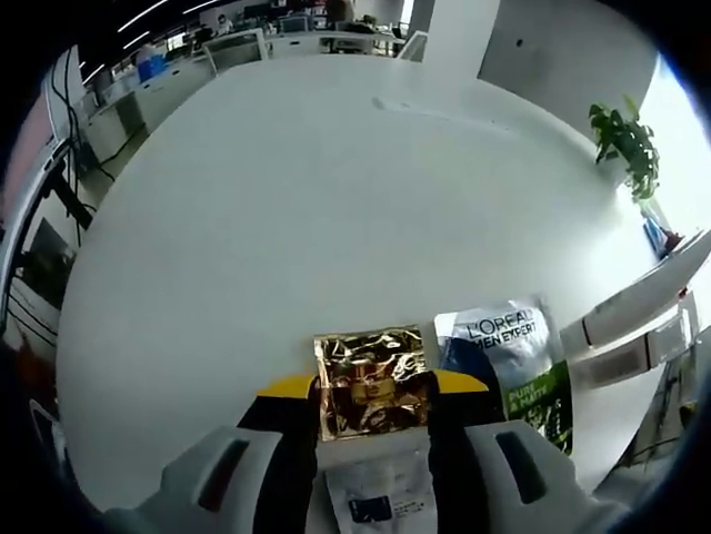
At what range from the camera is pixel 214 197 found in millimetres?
185

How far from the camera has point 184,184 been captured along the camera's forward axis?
194mm

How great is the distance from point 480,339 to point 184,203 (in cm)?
28.2

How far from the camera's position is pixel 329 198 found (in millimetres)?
190

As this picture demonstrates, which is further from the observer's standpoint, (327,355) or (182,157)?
(182,157)

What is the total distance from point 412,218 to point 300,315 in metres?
0.116

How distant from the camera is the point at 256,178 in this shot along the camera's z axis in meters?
0.199

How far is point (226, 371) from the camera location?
0.117 m

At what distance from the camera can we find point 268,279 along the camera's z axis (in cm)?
14.9

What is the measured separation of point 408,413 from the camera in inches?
4.16

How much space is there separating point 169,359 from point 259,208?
0.140 meters

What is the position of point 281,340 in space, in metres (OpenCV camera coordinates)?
(-0.047, 0.045, 0.131)

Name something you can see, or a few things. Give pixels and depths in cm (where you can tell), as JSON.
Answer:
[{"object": "white sachet", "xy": [378, 495]}, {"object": "potted plant", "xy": [624, 139]}, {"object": "white table", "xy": [311, 189], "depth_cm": 19.4}, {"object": "crinkled gold sachet", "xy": [372, 373], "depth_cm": 11.6}]

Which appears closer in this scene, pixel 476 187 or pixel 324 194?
pixel 324 194

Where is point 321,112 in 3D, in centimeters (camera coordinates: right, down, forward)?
(-5.5, -21.8, 28.0)

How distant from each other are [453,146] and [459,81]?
540 mm

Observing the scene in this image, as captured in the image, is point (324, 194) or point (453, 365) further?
point (324, 194)

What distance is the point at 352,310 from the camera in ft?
0.474
